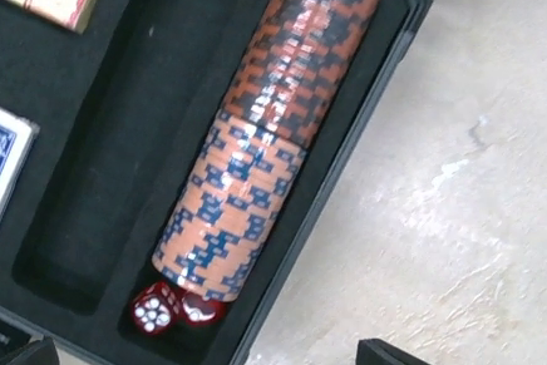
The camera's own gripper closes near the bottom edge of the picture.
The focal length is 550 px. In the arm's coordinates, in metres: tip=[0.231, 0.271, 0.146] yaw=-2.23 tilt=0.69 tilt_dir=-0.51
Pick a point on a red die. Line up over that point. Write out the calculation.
Red die: at (156, 306)
Going straight down, the gripper lands at: (229, 294)
Offset right in the picture: about -0.033 m
Offset up in the picture: about -0.009 m
Picture right, in the arm's axes = (cos(yaw), sin(yaw)) = (cos(-2.23), sin(-2.23)) = (-0.612, -0.790)
Picture up, in the arm's axes = (-sin(yaw), cos(yaw)) = (0.790, -0.612)
Move = offset right * picture right + offset up * picture up = -0.033 * (-0.612, -0.790) + (-0.009) * (0.790, -0.612) = (0.013, 0.032) m
Target = tip + move = (0.231, 0.271) + (0.013, 0.032) = (0.244, 0.303) m
Distance to move = sqrt(0.013^2 + 0.032^2) = 0.035 m
Lined up before moving (within 0.02 m)? 0.035 >= 0.02, so no
